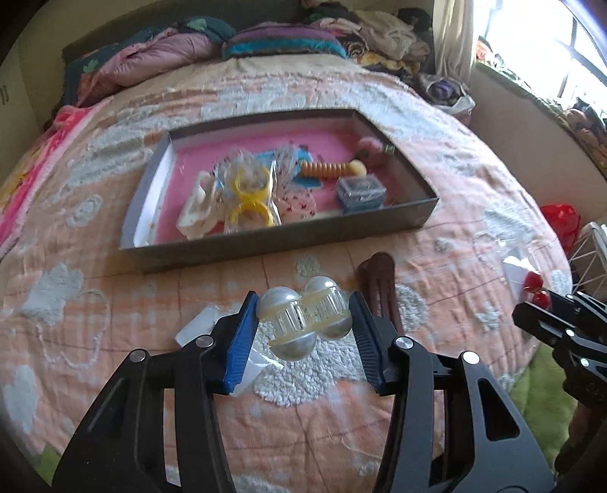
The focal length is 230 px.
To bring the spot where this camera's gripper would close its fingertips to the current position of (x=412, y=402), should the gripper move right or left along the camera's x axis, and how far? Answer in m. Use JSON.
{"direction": "right", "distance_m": 0.031}

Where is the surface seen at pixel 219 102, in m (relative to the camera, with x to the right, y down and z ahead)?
(-0.188, -0.311, 0.430)

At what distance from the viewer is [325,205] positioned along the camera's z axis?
0.784 feet

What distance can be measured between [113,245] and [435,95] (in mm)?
1632

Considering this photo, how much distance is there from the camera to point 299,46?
834 mm

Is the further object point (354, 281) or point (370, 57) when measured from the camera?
point (370, 57)

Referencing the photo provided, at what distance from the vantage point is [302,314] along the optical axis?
0.335ft

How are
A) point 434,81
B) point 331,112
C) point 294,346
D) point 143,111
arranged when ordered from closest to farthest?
point 294,346, point 331,112, point 143,111, point 434,81

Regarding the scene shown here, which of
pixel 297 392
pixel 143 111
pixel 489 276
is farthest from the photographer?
pixel 143 111

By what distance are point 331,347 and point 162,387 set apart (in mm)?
129

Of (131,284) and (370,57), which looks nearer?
(131,284)

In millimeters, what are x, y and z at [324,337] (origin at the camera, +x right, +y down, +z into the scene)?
(10, 45, 103)

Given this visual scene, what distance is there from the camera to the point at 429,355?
6.7 cm

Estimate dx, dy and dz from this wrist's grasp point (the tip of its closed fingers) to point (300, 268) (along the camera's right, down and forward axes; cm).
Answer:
(-0.2, -1.2, 6.8)

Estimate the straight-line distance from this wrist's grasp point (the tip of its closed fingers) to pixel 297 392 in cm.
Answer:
7.4

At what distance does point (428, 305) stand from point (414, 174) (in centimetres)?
14.2

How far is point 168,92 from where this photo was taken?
1.566 feet

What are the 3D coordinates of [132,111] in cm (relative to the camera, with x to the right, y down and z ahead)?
(-46.0, -35.1, 42.7)

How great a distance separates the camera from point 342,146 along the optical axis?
311 mm

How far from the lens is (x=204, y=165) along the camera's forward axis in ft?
0.926

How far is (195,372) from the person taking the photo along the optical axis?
60mm

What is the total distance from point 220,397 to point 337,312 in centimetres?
11.4

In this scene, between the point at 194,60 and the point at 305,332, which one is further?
the point at 194,60

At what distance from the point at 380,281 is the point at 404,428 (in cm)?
14.8

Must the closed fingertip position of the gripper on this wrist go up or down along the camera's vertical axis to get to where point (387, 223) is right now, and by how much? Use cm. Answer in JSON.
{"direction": "up", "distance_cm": 5.2}

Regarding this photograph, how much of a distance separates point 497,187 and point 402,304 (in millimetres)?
320

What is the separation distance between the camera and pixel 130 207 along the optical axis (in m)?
0.184
